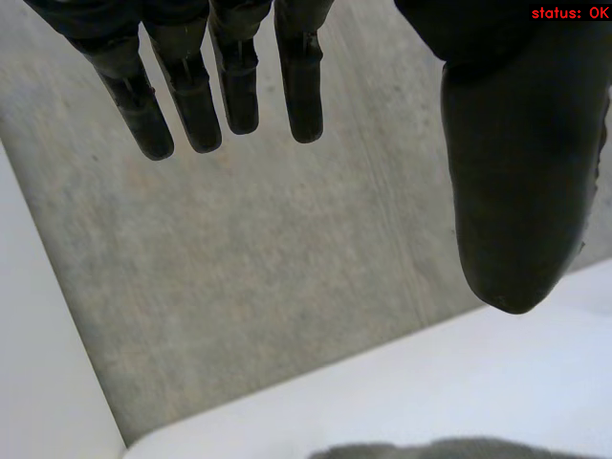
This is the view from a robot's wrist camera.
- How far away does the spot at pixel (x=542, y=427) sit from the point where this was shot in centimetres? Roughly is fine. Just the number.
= 40
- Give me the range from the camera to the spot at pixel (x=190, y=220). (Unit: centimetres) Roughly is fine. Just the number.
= 63
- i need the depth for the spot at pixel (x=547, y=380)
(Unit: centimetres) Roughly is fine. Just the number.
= 46
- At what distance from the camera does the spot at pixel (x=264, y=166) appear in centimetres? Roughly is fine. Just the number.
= 64
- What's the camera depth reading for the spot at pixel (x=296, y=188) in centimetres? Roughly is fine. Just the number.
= 64
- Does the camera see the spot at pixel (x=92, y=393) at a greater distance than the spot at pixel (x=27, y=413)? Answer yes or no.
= yes
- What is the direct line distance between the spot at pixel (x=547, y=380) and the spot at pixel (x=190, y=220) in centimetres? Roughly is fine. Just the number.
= 56
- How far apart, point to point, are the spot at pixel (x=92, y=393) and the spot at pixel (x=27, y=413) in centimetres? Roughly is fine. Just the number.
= 14
